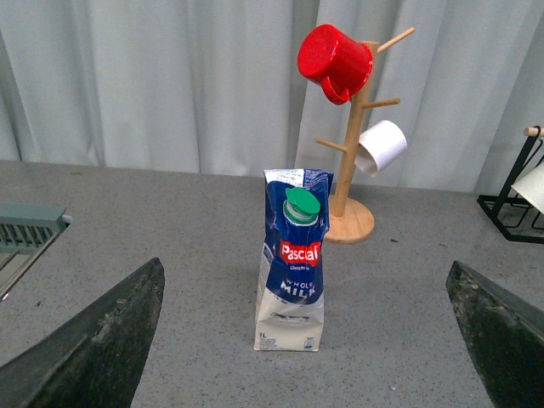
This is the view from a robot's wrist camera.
The red mug or the green cap @ (303, 207): which is more compact in the real world? the green cap
the move from the red mug @ (335, 61) to the green cap @ (303, 207) in camera left/right, up/down, forward/back? 4.7cm to the left / 16.9cm down / 10.4cm back
